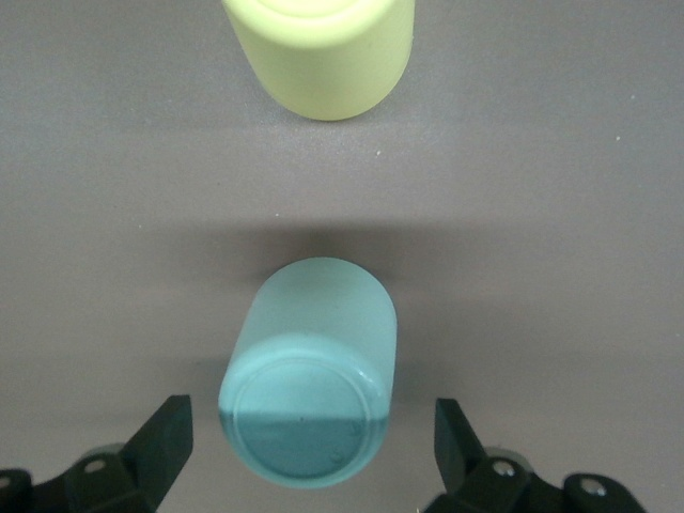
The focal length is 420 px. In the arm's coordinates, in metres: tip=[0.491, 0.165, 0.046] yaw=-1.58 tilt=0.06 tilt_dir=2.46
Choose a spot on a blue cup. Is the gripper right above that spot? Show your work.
Blue cup: pixel (305, 395)
Spot straight below the gripper: (317, 408)
Offset right in the picture ≈ 0.000 m
Offset up in the picture ≈ 0.021 m
Picture right, in the arm's axes = (cos(yaw), sin(yaw)) = (cos(-1.58), sin(-1.58)) = (-0.009, -1.000)
Picture up, in the arm's axes = (-sin(yaw), cos(yaw)) = (1.000, -0.009)
Move = offset right × picture right + offset up × picture up = 0.000 × (-0.009, -1.000) + 0.021 × (1.000, -0.009) = (0.021, 0.000) m
Goal = tip + move = (0.491, 0.165) + (0.021, 0.000) = (0.512, 0.165) m
Distance to move = √(0.021² + 0.000²) = 0.021 m
Lined up (within 0.02 m)? 0.021 ≥ 0.02, so no
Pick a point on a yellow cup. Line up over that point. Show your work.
Yellow cup: pixel (328, 58)
Spot straight below the gripper: (317, 408)
Offset right in the picture ≈ 0.009 m
Offset up in the picture ≈ 0.125 m
Picture right, in the arm's axes = (cos(yaw), sin(yaw)) = (cos(-1.58), sin(-1.58)) = (-0.009, -1.000)
Picture up, in the arm's axes = (-sin(yaw), cos(yaw)) = (1.000, -0.009)
Move = offset right × picture right + offset up × picture up = 0.009 × (-0.009, -1.000) + 0.125 × (1.000, -0.009) = (0.125, -0.010) m
Goal = tip + move = (0.491, 0.165) + (0.125, -0.010) = (0.616, 0.155) m
Distance to move = √(0.125² + (-0.010)²) = 0.125 m
Lined up before moving (within 0.02 m)? 0.125 ≥ 0.02, so no
